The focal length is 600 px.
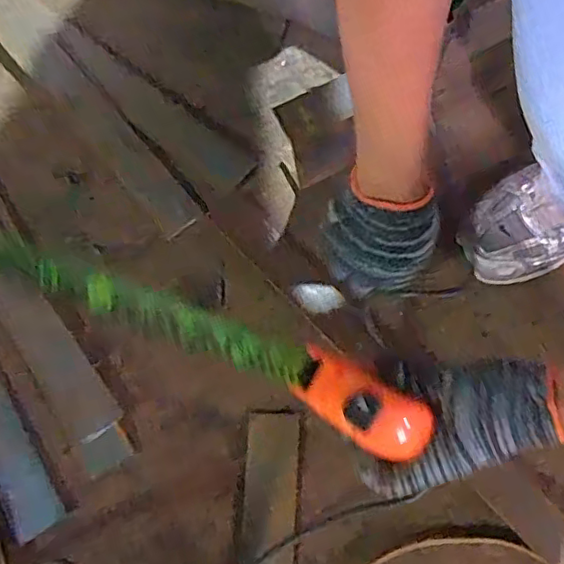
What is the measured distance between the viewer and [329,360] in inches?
15.22

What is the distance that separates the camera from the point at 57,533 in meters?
0.56

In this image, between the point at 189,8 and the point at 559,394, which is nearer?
the point at 559,394

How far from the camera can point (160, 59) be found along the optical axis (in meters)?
0.71

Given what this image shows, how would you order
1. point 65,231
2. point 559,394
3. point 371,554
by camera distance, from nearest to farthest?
1. point 559,394
2. point 371,554
3. point 65,231

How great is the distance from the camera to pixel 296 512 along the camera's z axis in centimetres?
55.1

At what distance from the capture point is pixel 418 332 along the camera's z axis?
59.2 cm

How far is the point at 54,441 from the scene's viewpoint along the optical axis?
1.918 feet

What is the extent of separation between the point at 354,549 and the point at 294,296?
0.24 m

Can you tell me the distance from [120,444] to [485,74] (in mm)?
517

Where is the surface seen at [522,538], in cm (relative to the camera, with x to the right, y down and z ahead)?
(22.1, 23.5, 51.8)

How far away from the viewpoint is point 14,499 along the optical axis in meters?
0.57

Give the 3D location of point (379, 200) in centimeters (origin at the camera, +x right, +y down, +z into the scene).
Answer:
(7.3, -5.9, 43.2)

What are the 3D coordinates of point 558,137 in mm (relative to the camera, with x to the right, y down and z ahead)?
(214, -112, 438)

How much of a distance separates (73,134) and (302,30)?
28.4 centimetres

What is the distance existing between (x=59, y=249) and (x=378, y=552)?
0.43m

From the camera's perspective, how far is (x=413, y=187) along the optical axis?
0.42 m

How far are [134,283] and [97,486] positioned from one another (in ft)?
0.64

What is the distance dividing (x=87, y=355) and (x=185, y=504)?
0.551 feet

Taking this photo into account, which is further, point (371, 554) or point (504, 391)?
point (371, 554)

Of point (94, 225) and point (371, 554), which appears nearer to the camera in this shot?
point (371, 554)

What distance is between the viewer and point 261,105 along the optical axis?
2.239ft

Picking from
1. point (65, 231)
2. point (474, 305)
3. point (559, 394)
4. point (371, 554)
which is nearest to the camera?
point (559, 394)
